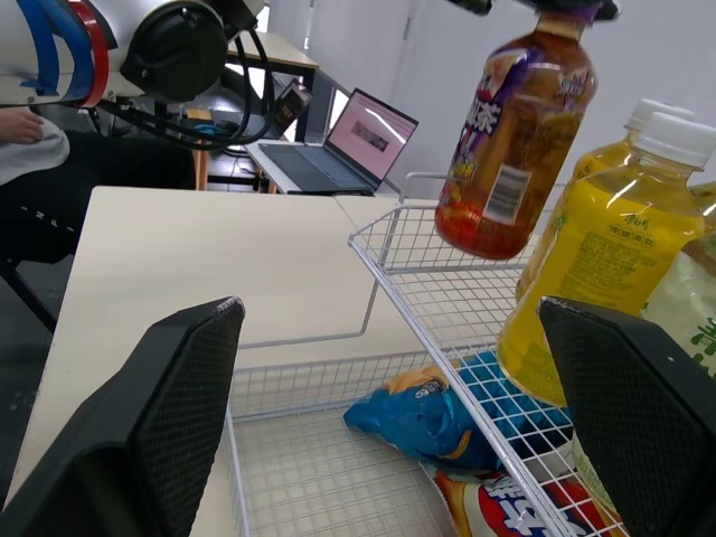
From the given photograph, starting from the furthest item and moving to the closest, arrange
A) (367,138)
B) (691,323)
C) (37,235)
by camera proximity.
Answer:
(367,138) > (37,235) > (691,323)

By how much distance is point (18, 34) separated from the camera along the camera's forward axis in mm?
214

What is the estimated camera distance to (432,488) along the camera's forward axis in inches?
12.92

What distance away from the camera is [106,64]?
24.9cm

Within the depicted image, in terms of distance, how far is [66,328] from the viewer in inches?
15.66

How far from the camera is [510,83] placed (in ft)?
0.72

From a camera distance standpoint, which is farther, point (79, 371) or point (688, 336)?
point (79, 371)

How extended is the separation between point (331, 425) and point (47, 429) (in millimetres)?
210

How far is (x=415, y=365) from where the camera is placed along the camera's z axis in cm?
45.9

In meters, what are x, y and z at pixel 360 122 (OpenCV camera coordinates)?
(-0.001, -0.434, 1.281)

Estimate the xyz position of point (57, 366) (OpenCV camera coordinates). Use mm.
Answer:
(-253, 80, 361)

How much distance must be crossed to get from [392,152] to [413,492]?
995 millimetres

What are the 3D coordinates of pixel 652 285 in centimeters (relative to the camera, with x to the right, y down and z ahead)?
(12.6, 0.7, 18.8)

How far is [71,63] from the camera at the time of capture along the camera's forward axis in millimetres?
236

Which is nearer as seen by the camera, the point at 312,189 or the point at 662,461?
the point at 662,461

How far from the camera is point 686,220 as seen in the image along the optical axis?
18.2cm

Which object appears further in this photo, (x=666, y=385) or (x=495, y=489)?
(x=495, y=489)

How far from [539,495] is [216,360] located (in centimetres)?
12.9

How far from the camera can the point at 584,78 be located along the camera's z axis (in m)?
0.22

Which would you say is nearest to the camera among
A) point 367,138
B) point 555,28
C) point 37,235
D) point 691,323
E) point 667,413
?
point 667,413

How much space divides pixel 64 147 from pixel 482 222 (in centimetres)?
117.3

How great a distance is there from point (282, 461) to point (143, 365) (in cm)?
29.6

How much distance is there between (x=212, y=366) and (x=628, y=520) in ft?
0.25
